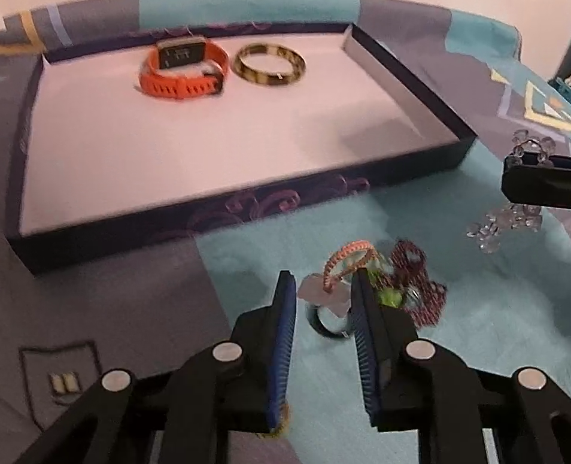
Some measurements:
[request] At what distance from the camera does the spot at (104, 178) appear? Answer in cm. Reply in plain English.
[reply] The spot at (104, 178) lies at roughly 19.7 cm from the camera.
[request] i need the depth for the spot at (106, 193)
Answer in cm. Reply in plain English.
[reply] The depth of the spot at (106, 193) is 19.2 cm.
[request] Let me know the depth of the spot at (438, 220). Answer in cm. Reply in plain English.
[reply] The z-distance from the camera to the spot at (438, 220) is 22.1 cm.
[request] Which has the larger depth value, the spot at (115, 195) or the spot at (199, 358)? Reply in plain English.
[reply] Measured from the camera, the farther of the spot at (115, 195) and the spot at (199, 358) is the spot at (115, 195).
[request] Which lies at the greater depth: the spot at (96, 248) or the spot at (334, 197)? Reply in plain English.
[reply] Between the spot at (96, 248) and the spot at (334, 197), the object deeper in the scene is the spot at (334, 197).
